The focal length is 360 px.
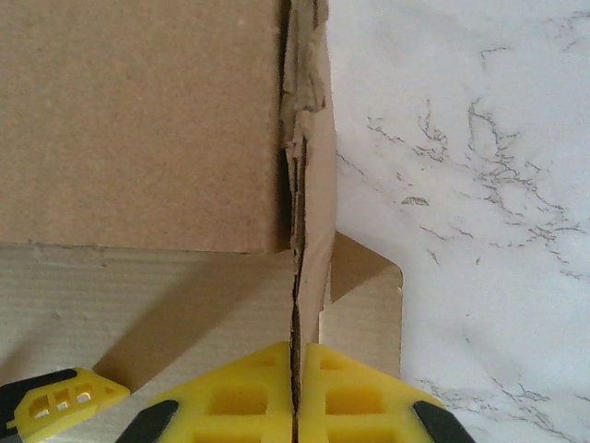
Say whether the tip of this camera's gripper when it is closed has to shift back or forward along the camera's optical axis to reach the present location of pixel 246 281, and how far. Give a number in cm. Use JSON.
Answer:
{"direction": "forward", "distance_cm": 12.6}

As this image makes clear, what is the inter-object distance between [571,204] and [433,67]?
0.10 meters

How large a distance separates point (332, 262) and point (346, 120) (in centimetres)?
8.2

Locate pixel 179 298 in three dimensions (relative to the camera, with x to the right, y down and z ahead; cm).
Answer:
(-7.2, 4.6, 22.5)

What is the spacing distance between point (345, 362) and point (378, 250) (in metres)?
0.14

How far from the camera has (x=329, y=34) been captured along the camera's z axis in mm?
203

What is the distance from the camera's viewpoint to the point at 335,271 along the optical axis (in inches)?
8.31

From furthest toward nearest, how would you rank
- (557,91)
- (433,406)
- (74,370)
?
1. (74,370)
2. (557,91)
3. (433,406)

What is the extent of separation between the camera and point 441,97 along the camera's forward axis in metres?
0.20

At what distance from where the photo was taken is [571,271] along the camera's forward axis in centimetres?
19.8

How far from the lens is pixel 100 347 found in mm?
236

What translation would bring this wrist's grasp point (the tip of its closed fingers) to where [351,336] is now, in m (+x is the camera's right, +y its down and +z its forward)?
(0.033, 0.030, 0.121)

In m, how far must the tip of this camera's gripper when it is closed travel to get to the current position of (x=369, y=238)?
0.13

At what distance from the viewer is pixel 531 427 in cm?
20.8

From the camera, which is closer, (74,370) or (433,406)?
(433,406)

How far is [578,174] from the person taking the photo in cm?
19.3

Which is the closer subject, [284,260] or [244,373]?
[244,373]

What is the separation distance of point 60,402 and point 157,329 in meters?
0.06

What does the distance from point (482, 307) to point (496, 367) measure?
0.04 m

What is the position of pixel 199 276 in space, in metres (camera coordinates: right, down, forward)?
(-0.058, 0.032, 0.222)

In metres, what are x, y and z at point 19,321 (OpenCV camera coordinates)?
(-0.184, 0.065, 0.241)

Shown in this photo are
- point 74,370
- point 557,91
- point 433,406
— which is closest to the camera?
point 433,406

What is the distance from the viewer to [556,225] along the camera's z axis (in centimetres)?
19.7

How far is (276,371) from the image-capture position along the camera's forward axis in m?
0.08

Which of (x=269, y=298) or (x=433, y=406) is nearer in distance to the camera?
(x=433, y=406)

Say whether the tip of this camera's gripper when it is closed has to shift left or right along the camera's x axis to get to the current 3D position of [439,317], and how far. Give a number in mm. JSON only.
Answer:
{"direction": "right", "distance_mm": 83}

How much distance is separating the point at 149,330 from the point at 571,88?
27.9cm
